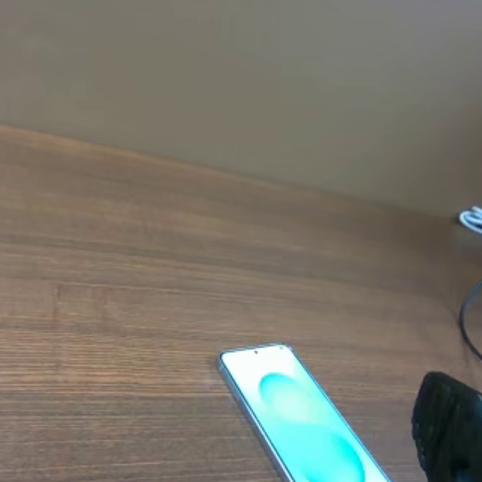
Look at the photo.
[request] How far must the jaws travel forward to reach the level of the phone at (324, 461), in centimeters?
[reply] Approx. 14.0 centimeters
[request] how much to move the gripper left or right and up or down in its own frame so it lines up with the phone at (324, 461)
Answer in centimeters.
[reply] 8.9 centimeters right / 20.0 centimeters down
